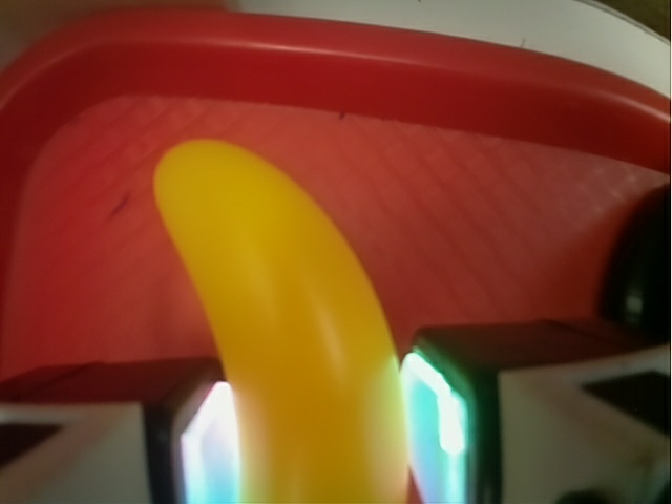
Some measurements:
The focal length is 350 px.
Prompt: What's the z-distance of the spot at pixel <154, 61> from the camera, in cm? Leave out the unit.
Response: 8.9

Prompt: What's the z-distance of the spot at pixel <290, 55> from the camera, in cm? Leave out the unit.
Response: 8.5

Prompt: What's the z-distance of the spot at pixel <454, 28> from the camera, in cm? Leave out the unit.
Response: 10.3

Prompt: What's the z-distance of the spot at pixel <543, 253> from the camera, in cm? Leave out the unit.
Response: 9.7

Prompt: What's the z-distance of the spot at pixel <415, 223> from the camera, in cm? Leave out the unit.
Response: 9.8

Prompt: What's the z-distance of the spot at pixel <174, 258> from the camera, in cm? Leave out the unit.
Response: 9.8

